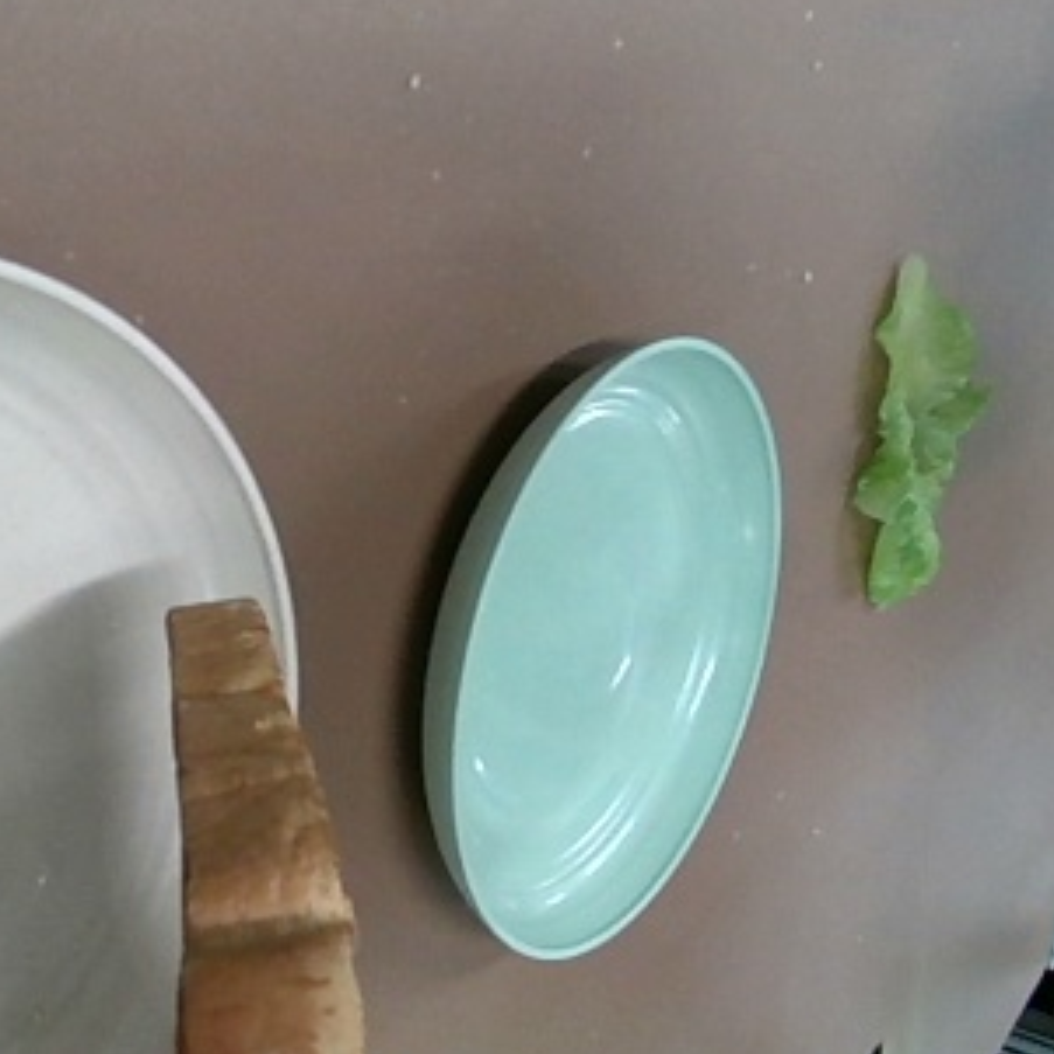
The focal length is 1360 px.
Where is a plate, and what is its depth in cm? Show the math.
Location: (607, 614)
Endpoints: (531, 952), (667, 340)
Size in the image = √((667 - 531)² + (952 - 340)²) = 627 px
Actual size ≈ 19.6 cm
Distance from the camera = focal length · actual size / size in the image = 1360 · 19.6 / 627 = 42.5 cm
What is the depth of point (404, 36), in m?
0.323
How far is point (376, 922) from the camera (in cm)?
39.8
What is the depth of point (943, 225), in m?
0.649
